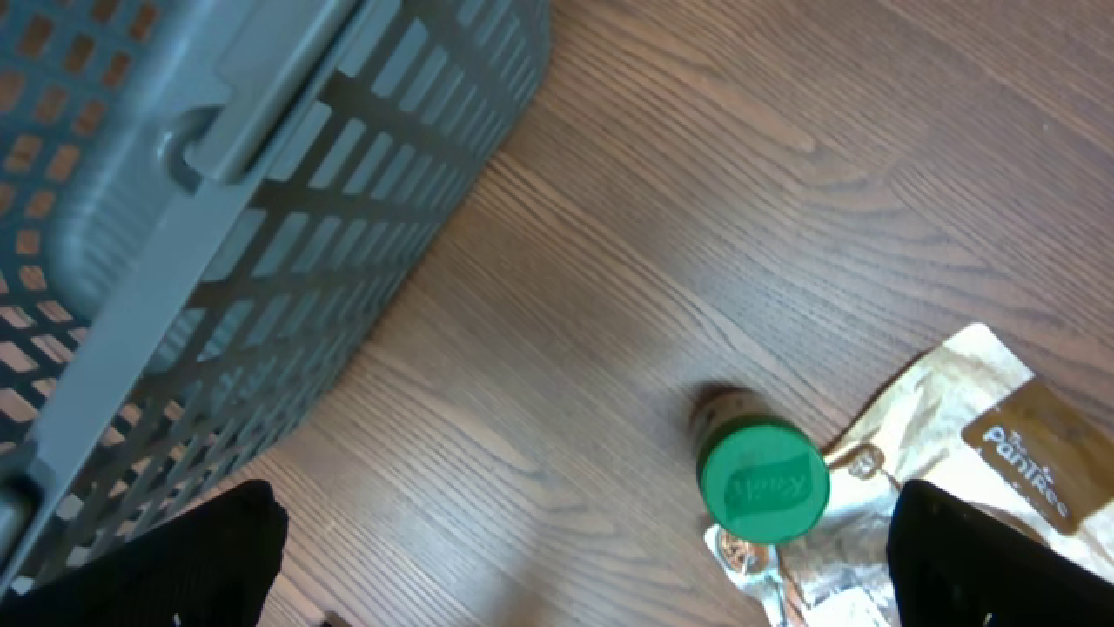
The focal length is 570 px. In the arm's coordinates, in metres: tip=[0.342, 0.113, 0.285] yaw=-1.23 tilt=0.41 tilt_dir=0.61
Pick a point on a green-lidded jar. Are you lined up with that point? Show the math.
Green-lidded jar: pixel (759, 462)
Where the gripper would land: (607, 337)
Error right in the image ≈ 0.085 m
Error up in the image ≈ -0.057 m
Image right, in the arm's axes = (cos(yaw), sin(yaw)) = (cos(-1.23), sin(-1.23)) = (0.334, -0.942)
Image up, in the arm's axes = (-sin(yaw), cos(yaw)) = (0.942, 0.334)
Move = error right · image right + error up · image up = 0.085 · (0.334, -0.942) + (-0.057) · (0.942, 0.334) = (-0.025, -0.099) m
Target = tip + move = (0.342, 0.113) + (-0.025, -0.099) = (0.317, 0.014) m
Length of the move = √((-0.025)² + (-0.099)²) = 0.102 m
Lined up (within 0.02 m)? 0.102 ≥ 0.02, so no
